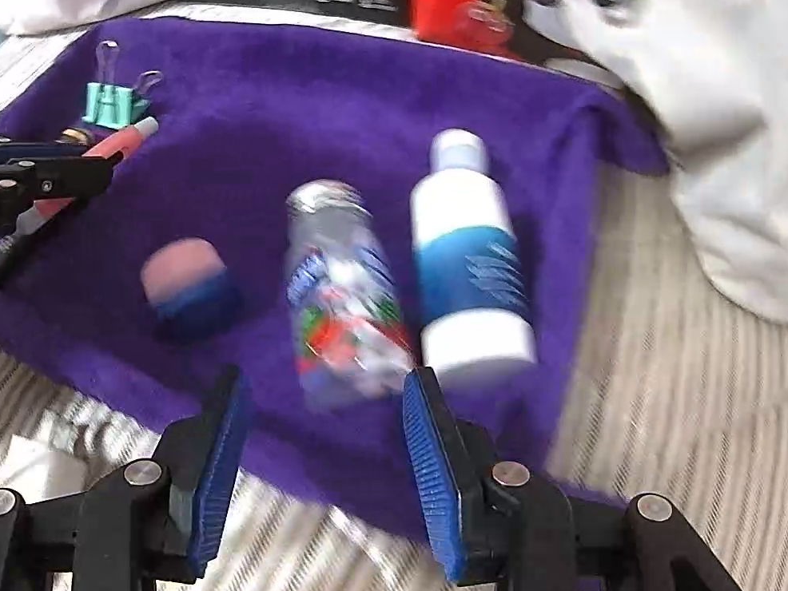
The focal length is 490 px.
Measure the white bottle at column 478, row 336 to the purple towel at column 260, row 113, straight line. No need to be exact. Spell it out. one hundred seventy-nine millimetres
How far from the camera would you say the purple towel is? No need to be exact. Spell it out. two hundred sixty-three millimetres
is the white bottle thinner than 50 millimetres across yes
